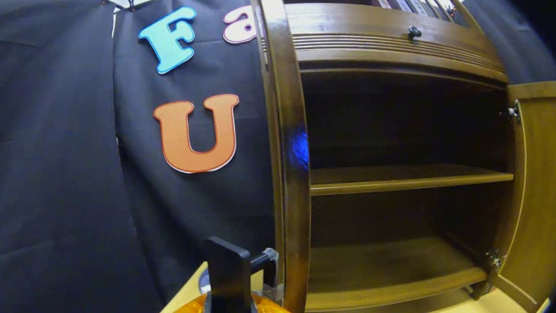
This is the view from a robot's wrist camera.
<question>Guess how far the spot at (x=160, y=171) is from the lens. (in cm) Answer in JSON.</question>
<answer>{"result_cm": 75.7}</answer>
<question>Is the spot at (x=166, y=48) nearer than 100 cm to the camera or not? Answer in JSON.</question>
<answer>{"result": true}</answer>
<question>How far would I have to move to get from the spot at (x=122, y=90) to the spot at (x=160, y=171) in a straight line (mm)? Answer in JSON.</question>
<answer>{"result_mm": 367}</answer>
